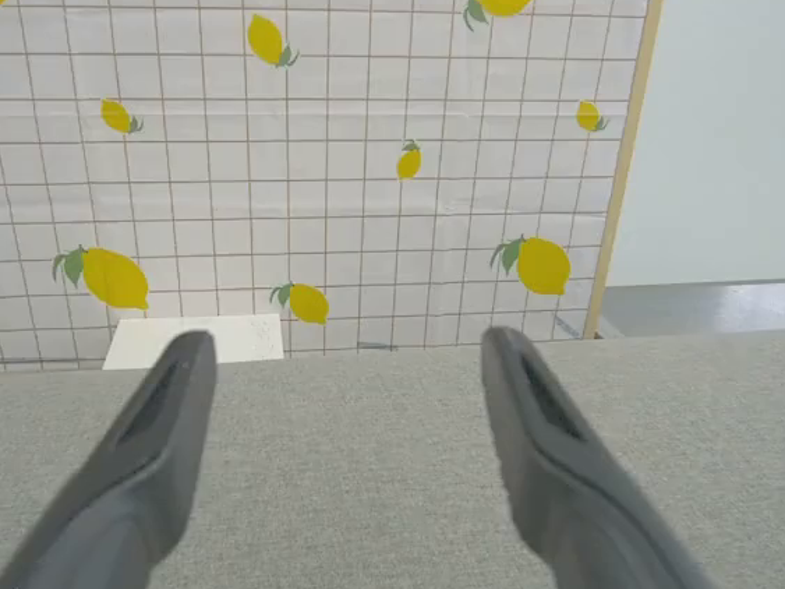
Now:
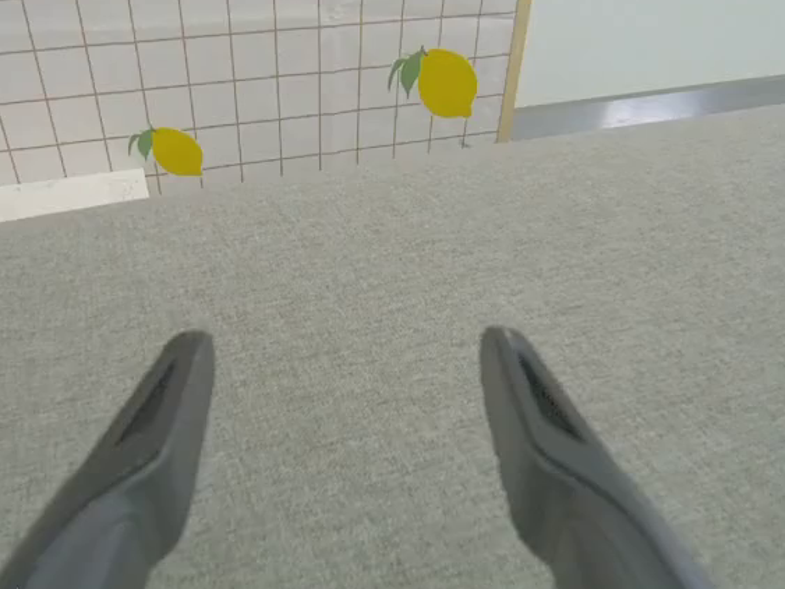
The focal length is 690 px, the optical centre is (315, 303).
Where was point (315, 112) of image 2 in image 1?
[426, 281]
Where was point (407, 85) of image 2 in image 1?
[507, 265]
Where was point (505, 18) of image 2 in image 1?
[597, 216]
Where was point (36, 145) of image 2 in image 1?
[200, 289]
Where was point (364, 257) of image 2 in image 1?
[433, 421]
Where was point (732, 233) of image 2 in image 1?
[695, 435]
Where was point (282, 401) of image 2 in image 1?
[369, 504]
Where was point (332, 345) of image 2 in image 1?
[403, 476]
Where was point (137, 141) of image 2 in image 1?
[278, 292]
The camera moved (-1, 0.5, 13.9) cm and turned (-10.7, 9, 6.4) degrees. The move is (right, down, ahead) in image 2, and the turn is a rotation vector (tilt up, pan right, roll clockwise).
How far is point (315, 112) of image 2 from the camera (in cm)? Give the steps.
In image 1: (426, 281)
Lens distortion: small
Corrected for the turn = (426, 281) rotated by (10.7, -9, -6.4) degrees = (308, 144)
Shift in y = 144 - 112 = 32 px
Pixels from centre = 144 - 303 = -159 px
Depth = (focal length · move down - pixels from centre · move ahead) / shift = (690 · 0.5 - (-159) · 13.9) / 32 = (345 - (-2210.1)) / 32 = 2555.1 / 32 = 79.8 cm
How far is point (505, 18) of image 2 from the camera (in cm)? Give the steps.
In image 1: (597, 216)
Lens distortion: small
Corrected for the turn = (597, 216) rotated by (10.7, -9, -6.4) degrees = (468, 63)
Shift in y = 63 - 18 = 45 px
Pixels from centre = 63 - 303 = -240 px
Depth = (focal length · move down - pixels from centre · move ahead) / shift = (690 · 0.5 - (-240) · 13.9) / 45 = (345 - (-3336)) / 45 = 3681 / 45 = 81.8 cm
